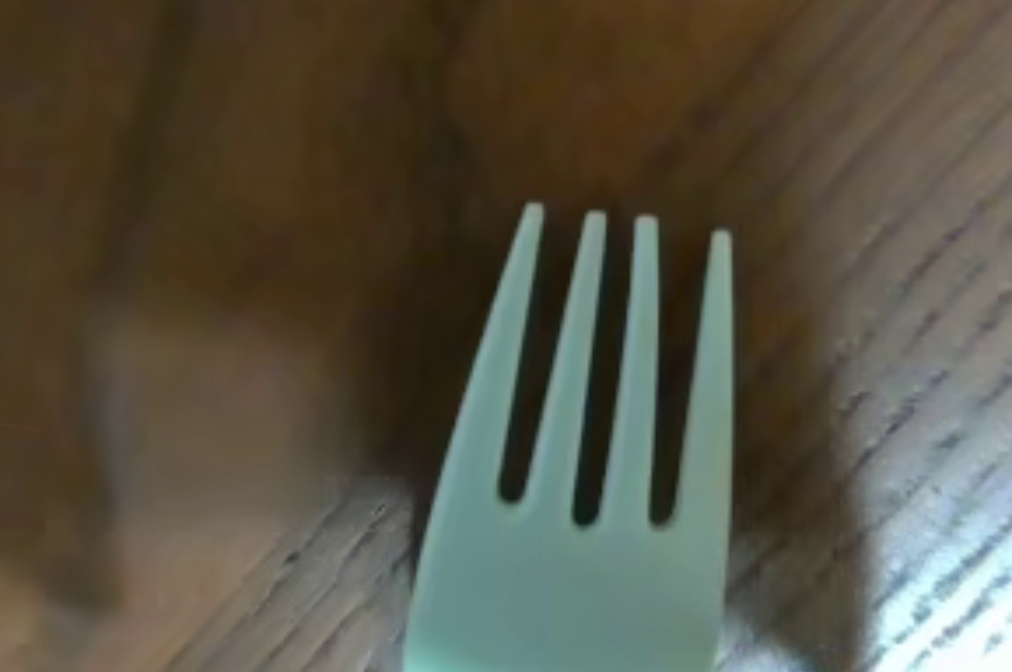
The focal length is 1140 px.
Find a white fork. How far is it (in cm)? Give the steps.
Pixel: (558, 645)
Opposite edges: (413, 597), (715, 634)
Size in pixels = sqrt((715 - 413)^2 + (634 - 597)^2) = 304 px
True size: about 2.5 cm
Depth = focal length * true size / size in pixels = 1140 * 2.5 / 304 = 9.4 cm
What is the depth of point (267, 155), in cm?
9.5
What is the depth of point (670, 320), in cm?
9.7
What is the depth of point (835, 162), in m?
0.092
